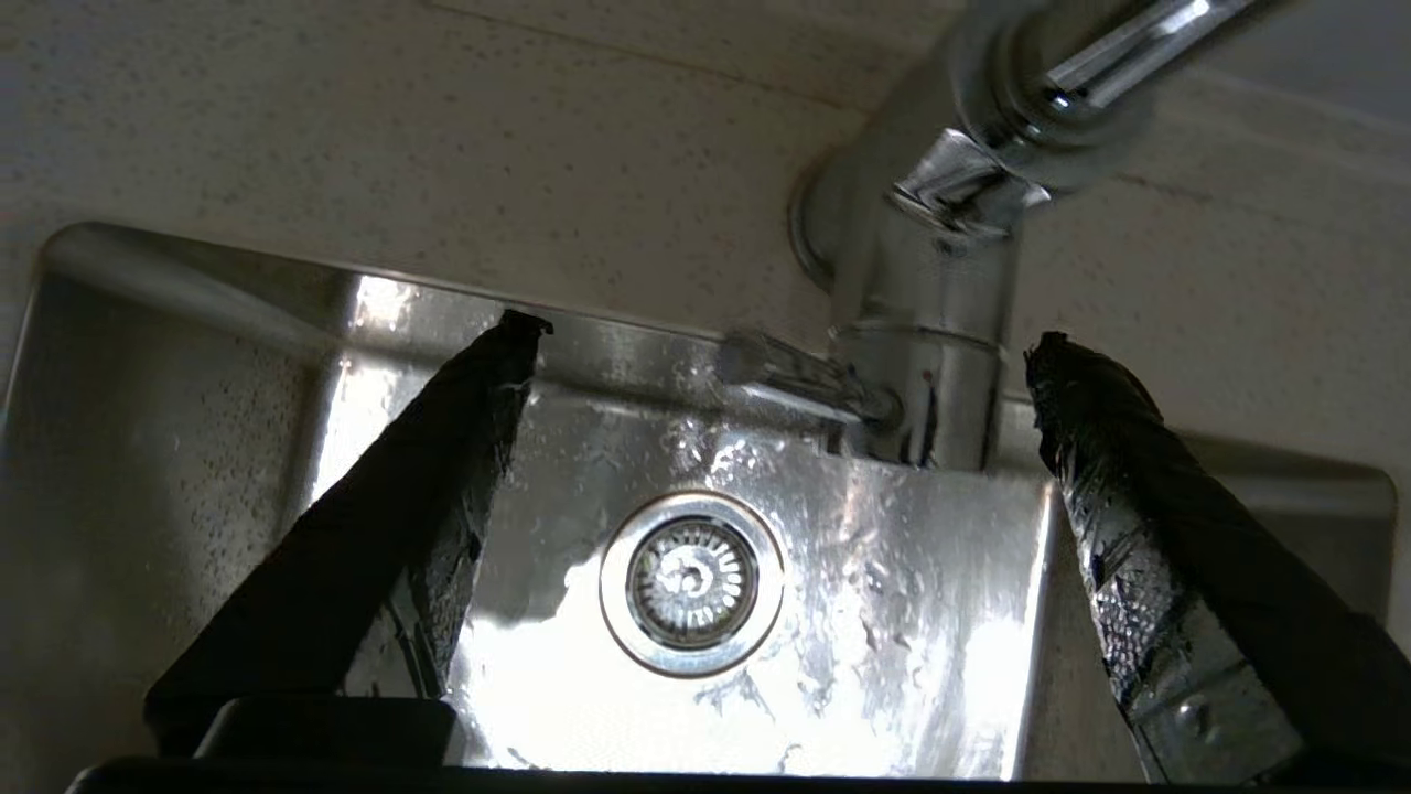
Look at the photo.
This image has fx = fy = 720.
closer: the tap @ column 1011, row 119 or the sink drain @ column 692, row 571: the tap
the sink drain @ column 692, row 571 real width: 4.4 inches
